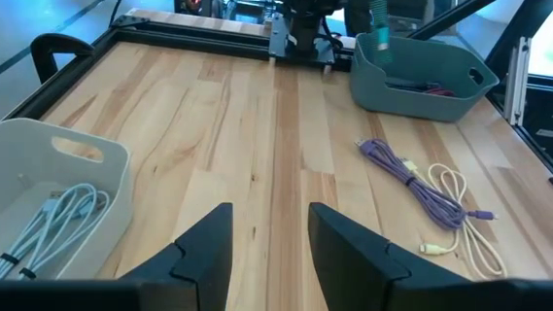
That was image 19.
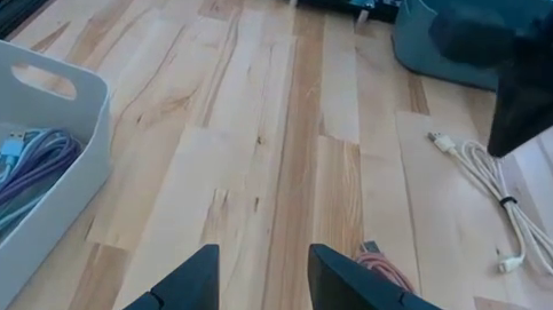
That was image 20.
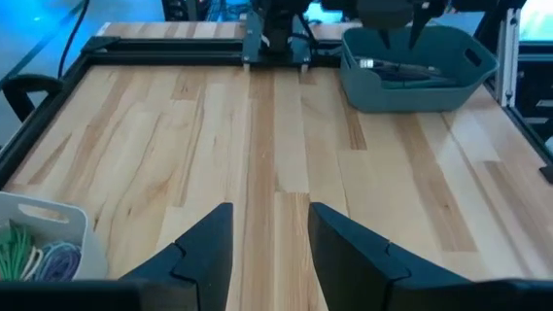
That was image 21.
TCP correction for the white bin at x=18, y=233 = left 25.0 centimeters, then down 12.7 centimeters
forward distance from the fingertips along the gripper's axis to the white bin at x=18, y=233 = 18.8 centimeters
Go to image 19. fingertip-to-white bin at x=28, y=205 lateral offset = left 23.6 centimeters
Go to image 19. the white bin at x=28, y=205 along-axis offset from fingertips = 19.4 centimeters
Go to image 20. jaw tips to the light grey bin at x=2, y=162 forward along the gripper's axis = 19.1 centimeters
